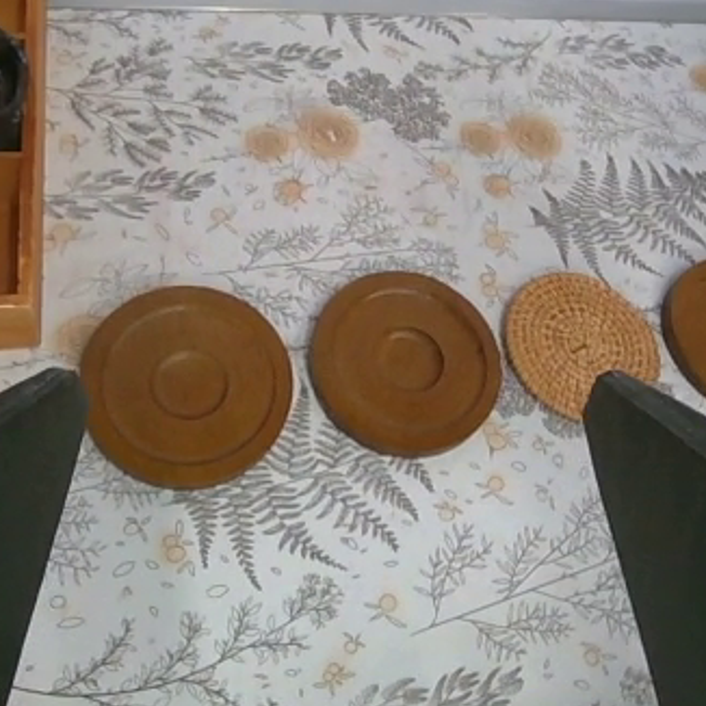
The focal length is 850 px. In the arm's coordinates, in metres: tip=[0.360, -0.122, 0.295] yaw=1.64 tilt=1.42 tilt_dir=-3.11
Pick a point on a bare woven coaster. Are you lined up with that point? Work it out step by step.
Bare woven coaster: pixel (572, 332)
Where the gripper would land if lowered vertically: (205, 636)
Gap right in the picture ≈ 0.203 m
Gap up in the picture ≈ 0.175 m
Picture right, in the arm's axes = (cos(yaw), sin(yaw)) = (cos(1.64), sin(1.64)) = (-0.069, 0.998)
Picture up, in the arm's axes = (-sin(yaw), cos(yaw)) = (-0.998, -0.069)
Move = gap right × picture right + gap up × picture up = 0.203 × (-0.069, 0.998) + 0.175 × (-0.998, -0.069) = (-0.189, 0.191) m
Goal = tip + move = (0.360, -0.122) + (-0.189, 0.191) = (0.171, 0.069) m
Length of the move = √((-0.189)² + 0.191²) = 0.269 m
Lined up (within 0.02 m)? 0.269 ≥ 0.02, so no
